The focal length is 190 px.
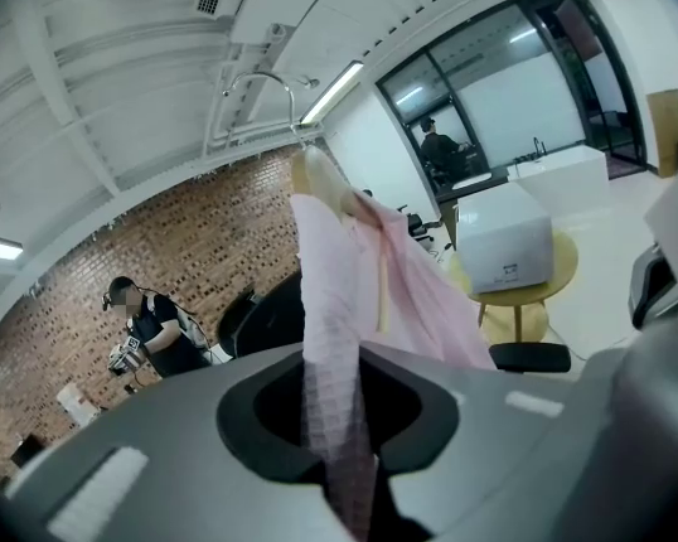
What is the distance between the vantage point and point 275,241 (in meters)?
2.539

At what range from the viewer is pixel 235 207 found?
218.8cm

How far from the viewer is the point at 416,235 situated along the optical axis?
2.677m

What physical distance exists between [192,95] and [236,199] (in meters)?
1.348

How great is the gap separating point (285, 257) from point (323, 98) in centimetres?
219.9

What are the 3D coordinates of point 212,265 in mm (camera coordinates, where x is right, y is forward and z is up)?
(-1522, 2035, 40)

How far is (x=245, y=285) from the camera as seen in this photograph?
2291 millimetres

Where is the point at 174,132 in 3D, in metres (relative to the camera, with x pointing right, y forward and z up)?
(-1.834, 1.352, 1.482)

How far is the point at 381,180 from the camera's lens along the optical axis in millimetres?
3049

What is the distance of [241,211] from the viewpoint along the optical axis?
7.356ft

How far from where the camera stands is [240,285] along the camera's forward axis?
2248 mm

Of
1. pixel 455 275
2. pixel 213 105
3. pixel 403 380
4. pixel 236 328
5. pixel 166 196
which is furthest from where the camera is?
pixel 166 196

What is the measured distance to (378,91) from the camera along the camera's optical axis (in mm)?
2207

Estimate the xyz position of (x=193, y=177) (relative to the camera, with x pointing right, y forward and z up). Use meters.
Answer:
(-1.827, 1.835, 1.135)

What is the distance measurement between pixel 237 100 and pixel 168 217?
1.609m

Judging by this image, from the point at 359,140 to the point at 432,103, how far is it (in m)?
1.318

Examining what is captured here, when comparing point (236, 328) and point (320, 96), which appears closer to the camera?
point (236, 328)

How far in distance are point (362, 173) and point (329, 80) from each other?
5.417 ft

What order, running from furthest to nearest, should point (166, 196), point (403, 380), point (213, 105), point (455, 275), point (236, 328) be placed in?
point (166, 196) → point (213, 105) → point (455, 275) → point (236, 328) → point (403, 380)

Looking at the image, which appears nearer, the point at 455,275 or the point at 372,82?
the point at 455,275

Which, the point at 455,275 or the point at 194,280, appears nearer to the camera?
the point at 455,275

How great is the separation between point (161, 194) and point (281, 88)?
1.983 metres

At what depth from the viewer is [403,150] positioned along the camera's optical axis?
8.250 feet
